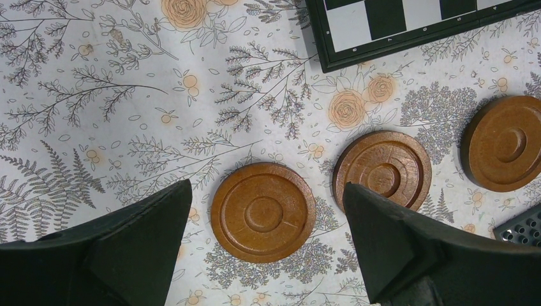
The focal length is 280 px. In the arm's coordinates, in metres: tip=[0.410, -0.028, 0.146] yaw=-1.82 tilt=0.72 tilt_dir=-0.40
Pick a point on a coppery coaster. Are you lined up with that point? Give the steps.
Coppery coaster: pixel (263, 202)
Spot straight below the gripper: (252, 153)
Gap right in the picture ≈ 0.010 m
Gap up in the picture ≈ -0.052 m
Picture right, in the arm's axes = (cos(yaw), sin(yaw)) = (cos(-1.82), sin(-1.82)) = (-0.247, -0.969)
Picture up, in the arm's axes = (-sin(yaw), cos(yaw)) = (0.969, -0.247)
Move = gap right × picture right + gap up × picture up = 0.010 × (-0.247, -0.969) + (-0.052) × (0.969, -0.247) = (-0.053, 0.003) m
Goal = tip + move = (0.410, -0.028) + (-0.053, 0.003) = (0.357, -0.025) m
Length of the move = √((-0.053)² + 0.003²) = 0.053 m
Lined up (within 0.02 m)? 0.053 ≥ 0.02, so no
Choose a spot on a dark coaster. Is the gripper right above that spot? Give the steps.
Dark coaster: pixel (500, 148)
Spot straight below the gripper: (252, 153)
Gap right in the picture ≈ 0.278 m
Gap up in the picture ≈ 0.002 m
Picture right, in the arm's axes = (cos(yaw), sin(yaw)) = (cos(-1.82), sin(-1.82)) = (-0.247, -0.969)
Picture up, in the arm's axes = (-sin(yaw), cos(yaw)) = (0.969, -0.247)
Move = gap right × picture right + gap up × picture up = 0.278 × (-0.247, -0.969) + 0.002 × (0.969, -0.247) = (-0.067, -0.270) m
Goal = tip + move = (0.410, -0.028) + (-0.067, -0.270) = (0.343, -0.298) m
Length of the move = √((-0.067)² + (-0.270)²) = 0.278 m
Lined up (within 0.02 m)? 0.278 ≥ 0.02, so no
